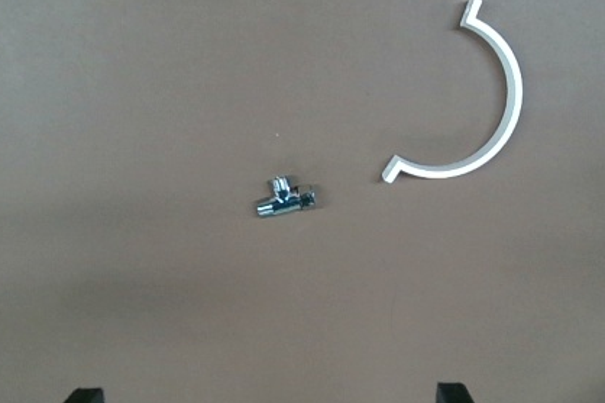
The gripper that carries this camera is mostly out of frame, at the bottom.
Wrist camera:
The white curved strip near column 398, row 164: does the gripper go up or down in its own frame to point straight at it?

up

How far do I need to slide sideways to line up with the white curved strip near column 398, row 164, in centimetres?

10 centimetres to the right

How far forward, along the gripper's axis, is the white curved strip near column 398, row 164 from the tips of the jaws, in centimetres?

approx. 40 centimetres

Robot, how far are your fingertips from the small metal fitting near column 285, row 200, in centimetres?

approx. 41 centimetres

